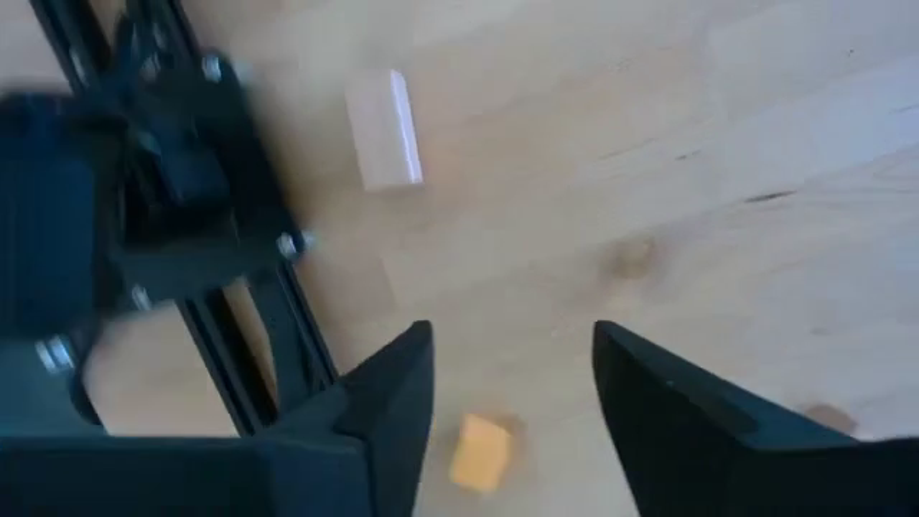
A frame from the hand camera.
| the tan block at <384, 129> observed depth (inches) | 11 |
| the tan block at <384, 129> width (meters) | 0.04 |
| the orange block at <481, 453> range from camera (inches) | 12 |
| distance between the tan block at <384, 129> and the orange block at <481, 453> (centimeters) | 22 |
